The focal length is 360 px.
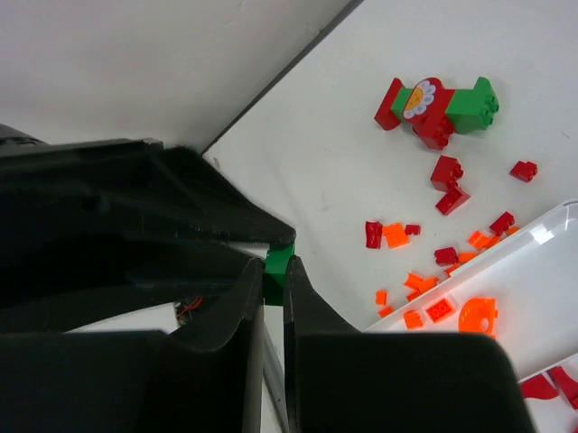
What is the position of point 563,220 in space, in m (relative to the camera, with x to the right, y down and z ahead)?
(0.260, 0.001, 0.337)

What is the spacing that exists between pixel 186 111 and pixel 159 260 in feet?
2.021

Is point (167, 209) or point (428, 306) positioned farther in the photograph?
point (428, 306)

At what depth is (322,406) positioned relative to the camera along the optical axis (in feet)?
0.098

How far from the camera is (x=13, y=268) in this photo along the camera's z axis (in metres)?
0.140

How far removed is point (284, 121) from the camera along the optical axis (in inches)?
24.24

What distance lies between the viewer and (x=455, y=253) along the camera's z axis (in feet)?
1.252

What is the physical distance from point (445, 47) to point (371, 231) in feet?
0.900

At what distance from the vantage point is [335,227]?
0.490 meters

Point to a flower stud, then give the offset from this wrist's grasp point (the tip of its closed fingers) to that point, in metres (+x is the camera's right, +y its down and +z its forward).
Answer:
(420, 99), offset (0.163, -0.164, 0.282)

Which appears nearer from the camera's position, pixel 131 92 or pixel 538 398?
pixel 538 398

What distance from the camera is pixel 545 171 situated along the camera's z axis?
36.8 cm

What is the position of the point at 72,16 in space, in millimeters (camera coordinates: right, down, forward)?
(-322, -299, 521)

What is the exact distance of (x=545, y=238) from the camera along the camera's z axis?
13.59 inches

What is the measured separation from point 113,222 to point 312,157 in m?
0.430

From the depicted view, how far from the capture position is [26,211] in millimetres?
131

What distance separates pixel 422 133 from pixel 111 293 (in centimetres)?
37.2
